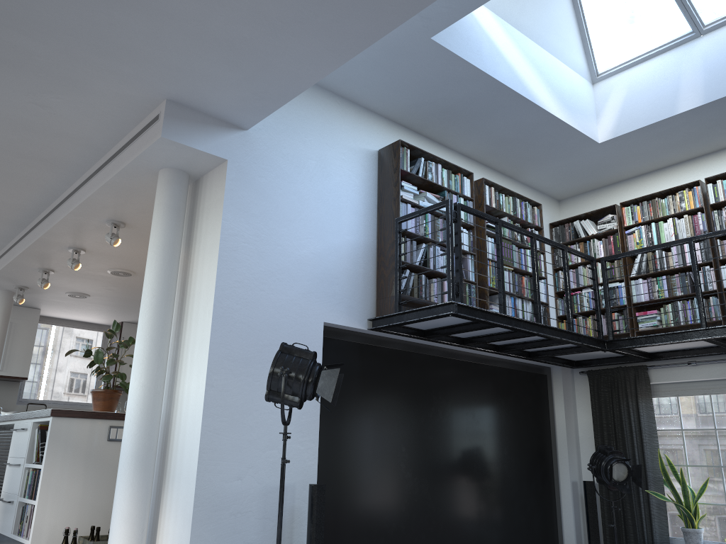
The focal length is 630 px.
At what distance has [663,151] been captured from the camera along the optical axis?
662 centimetres

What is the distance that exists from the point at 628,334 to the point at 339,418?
3429 millimetres

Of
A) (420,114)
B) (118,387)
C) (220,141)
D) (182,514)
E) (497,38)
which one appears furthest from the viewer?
(118,387)

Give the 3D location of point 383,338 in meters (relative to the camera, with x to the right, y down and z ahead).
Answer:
(0.19, 0.81, 5.56)

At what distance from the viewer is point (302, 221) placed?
5109 mm

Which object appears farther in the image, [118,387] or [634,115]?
[118,387]

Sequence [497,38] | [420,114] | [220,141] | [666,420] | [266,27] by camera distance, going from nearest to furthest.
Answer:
[266,27]
[220,141]
[497,38]
[420,114]
[666,420]

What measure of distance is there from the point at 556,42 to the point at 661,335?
2.97 meters

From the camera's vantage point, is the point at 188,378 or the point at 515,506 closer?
the point at 188,378

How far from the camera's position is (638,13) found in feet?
19.7

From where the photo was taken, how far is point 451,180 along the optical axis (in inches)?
242

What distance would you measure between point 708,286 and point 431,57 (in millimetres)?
3518

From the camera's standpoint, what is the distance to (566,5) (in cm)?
606

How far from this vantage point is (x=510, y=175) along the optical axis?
7.24 metres

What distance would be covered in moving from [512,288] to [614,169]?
1.96 meters

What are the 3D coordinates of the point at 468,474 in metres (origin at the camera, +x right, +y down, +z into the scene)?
(0.99, 2.14, 5.88)

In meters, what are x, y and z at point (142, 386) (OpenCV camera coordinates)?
(-1.54, 0.98, 4.39)

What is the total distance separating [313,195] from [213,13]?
1.91m

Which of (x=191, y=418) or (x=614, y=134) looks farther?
(x=614, y=134)

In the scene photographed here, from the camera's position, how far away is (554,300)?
24.0 ft

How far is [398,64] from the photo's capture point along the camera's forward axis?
17.2 ft

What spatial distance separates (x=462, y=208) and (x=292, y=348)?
189 cm

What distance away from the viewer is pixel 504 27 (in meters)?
5.72
